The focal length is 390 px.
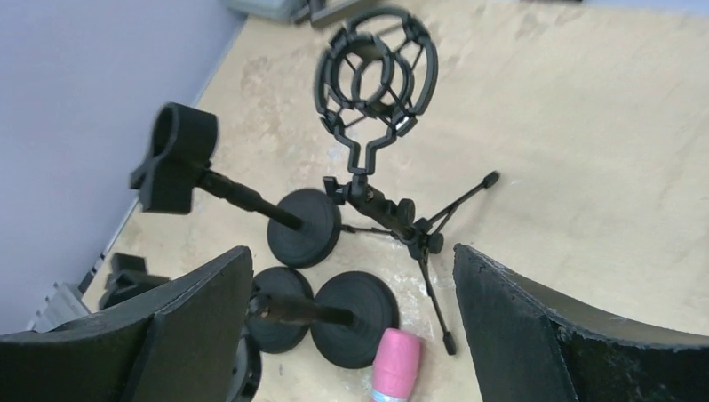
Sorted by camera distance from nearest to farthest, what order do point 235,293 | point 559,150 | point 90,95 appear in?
1. point 235,293
2. point 559,150
3. point 90,95

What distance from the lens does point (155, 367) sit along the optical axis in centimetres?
7.7

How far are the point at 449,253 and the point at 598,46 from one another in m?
0.289

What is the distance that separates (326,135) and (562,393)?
51.4cm

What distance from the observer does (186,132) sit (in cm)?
31.1

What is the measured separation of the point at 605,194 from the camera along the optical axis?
1.254 ft

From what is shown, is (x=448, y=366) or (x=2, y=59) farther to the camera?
(x=2, y=59)

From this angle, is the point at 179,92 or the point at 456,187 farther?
the point at 179,92

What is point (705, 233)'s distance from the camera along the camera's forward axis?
0.338 m

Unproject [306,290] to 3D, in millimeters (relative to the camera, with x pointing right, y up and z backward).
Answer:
(-61, -111, -480)

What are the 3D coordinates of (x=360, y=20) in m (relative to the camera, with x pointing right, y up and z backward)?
(0.004, 0.132, -0.284)

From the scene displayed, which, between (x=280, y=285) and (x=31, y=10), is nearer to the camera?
(x=280, y=285)

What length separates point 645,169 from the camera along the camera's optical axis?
37.5cm

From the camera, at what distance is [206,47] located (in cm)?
77.3

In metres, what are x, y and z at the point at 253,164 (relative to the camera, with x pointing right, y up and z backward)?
(-0.159, 0.058, -0.608)

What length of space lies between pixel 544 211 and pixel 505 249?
57 millimetres

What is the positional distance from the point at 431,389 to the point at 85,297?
63.6cm

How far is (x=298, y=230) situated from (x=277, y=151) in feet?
0.493

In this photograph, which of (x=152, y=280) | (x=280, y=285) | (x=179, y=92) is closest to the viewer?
(x=152, y=280)

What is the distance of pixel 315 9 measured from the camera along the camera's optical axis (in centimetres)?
63.0

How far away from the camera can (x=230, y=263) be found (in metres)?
0.123

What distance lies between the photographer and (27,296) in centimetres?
68.2

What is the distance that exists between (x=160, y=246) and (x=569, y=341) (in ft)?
2.223
